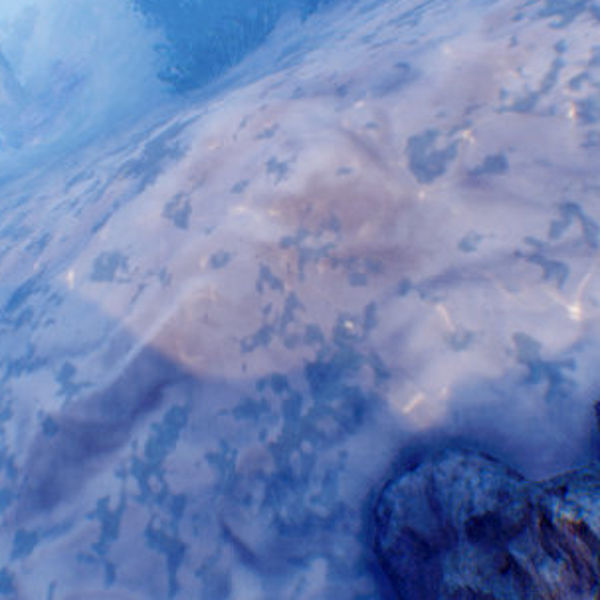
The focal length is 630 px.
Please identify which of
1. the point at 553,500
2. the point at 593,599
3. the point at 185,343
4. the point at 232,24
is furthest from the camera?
the point at 232,24

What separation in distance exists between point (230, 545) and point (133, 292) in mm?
2294

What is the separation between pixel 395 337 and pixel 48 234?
14.9ft

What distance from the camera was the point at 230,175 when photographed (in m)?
5.64

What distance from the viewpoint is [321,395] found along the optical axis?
466 centimetres

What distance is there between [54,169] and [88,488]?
6.35 m

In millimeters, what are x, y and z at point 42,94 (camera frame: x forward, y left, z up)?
(16950, 7376, 5902)

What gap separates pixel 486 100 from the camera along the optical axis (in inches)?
203

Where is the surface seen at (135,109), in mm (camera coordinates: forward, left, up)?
(12205, 3341, 3850)

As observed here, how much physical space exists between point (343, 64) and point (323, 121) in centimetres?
99

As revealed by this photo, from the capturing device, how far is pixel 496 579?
2990 millimetres

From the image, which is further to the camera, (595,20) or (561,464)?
(595,20)

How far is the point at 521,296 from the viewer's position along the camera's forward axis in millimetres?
4560

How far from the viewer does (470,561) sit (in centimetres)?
322

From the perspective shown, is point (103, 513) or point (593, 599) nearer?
point (593, 599)

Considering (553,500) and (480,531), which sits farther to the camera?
(480,531)

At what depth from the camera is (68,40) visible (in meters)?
17.2

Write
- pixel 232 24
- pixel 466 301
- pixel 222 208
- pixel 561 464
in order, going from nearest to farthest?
pixel 561 464
pixel 466 301
pixel 222 208
pixel 232 24

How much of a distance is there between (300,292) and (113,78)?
37.2 ft

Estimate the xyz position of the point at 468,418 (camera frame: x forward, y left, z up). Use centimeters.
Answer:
(440, -107, -76)

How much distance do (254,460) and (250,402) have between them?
41 centimetres

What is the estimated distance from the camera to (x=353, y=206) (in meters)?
5.09

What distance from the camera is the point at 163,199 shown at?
5942 millimetres
